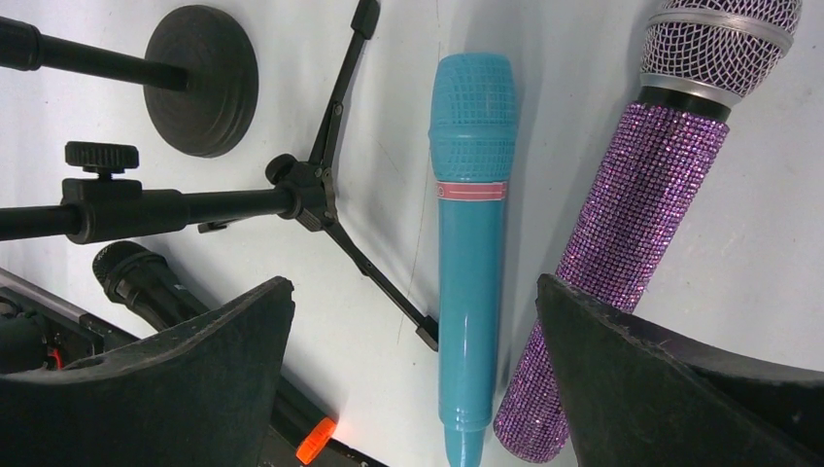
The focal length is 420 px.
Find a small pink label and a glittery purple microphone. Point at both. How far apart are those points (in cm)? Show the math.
Small pink label: at (456, 192), depth ~ 20.9 cm
Glittery purple microphone: at (719, 41), depth ~ 15.0 cm
Gap in the image plane ~ 10.3 cm
Depth gap = 20.9 - 15.0 = 5.9 cm
Total distance = sqrt(gap in the image plane**2 + depth gap**2) = sqrt(10.3**2 + 5.9**2) = 11.9 cm
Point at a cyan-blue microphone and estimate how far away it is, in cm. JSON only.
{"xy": [473, 130], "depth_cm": 19.7}
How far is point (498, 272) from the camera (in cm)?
22.5
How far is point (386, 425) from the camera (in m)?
0.293
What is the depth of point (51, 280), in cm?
45.6
